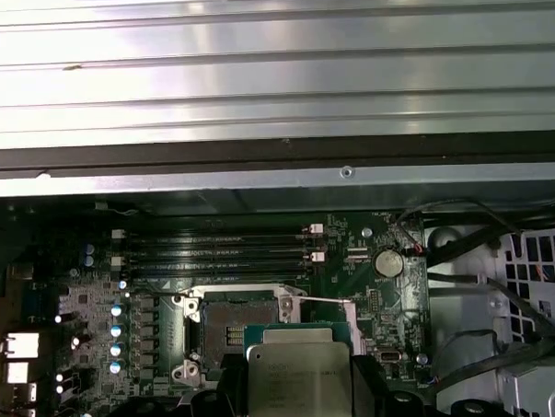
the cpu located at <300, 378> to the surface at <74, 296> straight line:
0.21 m
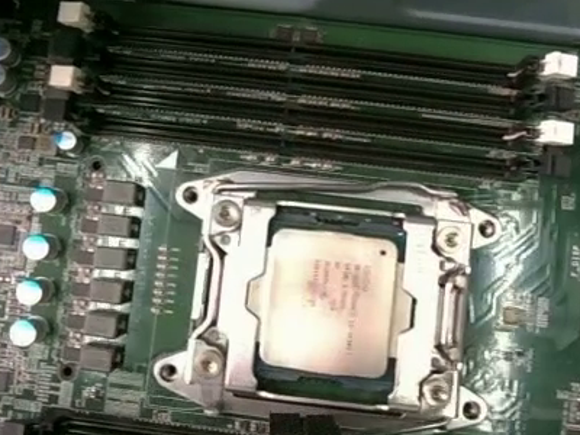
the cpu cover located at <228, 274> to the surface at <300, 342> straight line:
0.03 m
